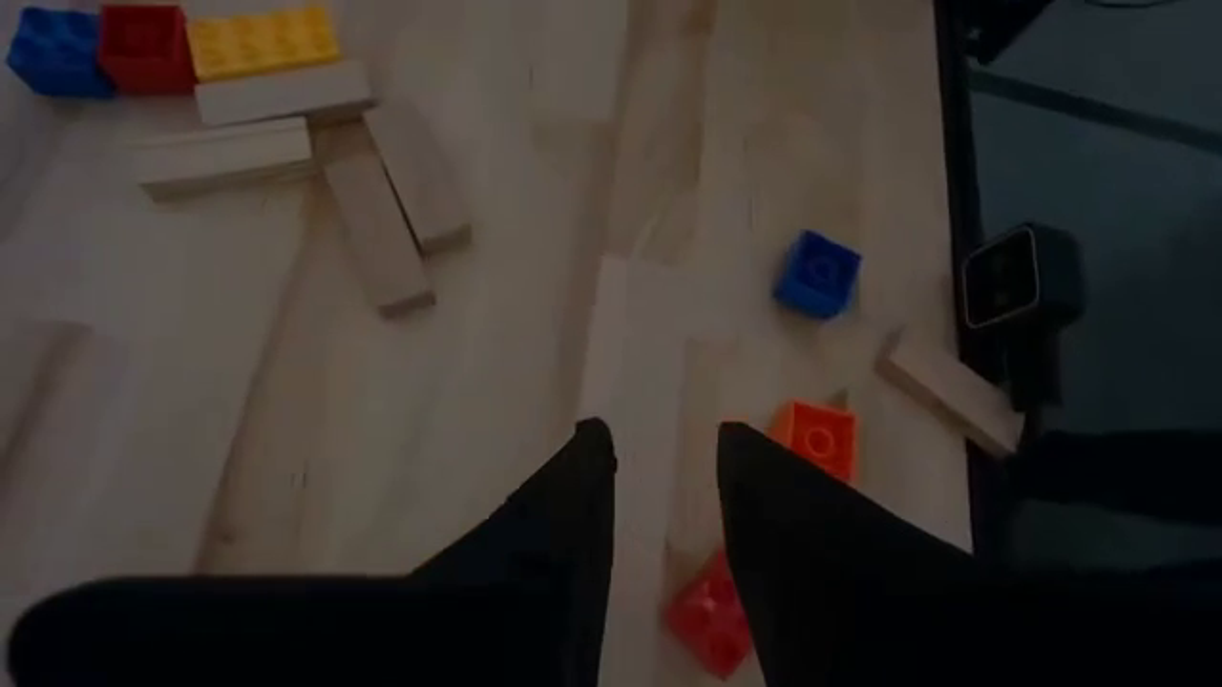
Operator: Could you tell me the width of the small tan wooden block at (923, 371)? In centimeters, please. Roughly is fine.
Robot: around 3cm
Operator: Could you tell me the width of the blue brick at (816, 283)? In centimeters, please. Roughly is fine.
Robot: around 4cm
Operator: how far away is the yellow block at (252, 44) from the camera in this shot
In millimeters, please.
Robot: around 290mm
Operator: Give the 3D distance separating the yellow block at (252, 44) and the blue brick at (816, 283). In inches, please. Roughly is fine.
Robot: around 11in
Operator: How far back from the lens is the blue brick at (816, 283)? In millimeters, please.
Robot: around 298mm
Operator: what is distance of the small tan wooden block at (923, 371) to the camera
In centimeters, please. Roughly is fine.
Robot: around 30cm
